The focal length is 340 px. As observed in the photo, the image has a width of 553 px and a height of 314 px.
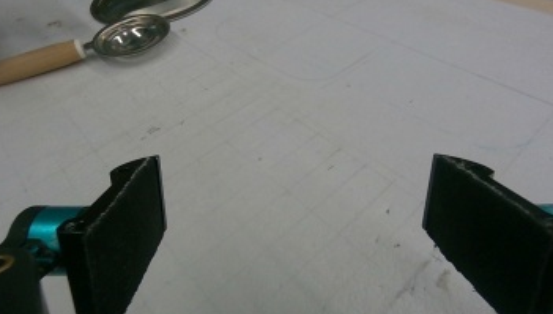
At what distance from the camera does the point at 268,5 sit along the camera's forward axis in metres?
0.367

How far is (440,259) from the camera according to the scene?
16.9 cm

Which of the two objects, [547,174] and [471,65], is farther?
[471,65]

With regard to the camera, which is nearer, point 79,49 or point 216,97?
point 216,97

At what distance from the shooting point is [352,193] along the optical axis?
197 mm

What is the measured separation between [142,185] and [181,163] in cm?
13.6

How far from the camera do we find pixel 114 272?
6.9cm

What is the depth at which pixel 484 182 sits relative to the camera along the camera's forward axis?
3.27 inches

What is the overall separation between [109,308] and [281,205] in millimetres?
131

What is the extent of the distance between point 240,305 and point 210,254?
31mm

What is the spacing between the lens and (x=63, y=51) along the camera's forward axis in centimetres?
29.2

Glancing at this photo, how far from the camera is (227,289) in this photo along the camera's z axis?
0.529ft

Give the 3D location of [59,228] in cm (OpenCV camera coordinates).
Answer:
(-4.3, 1.4, 6.4)

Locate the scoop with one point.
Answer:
[43,52]

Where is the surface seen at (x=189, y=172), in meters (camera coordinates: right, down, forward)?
(-0.054, 0.010, 0.212)

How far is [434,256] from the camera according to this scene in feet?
0.556

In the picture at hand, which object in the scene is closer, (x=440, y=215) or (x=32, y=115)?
(x=440, y=215)

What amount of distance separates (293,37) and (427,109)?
0.463 feet
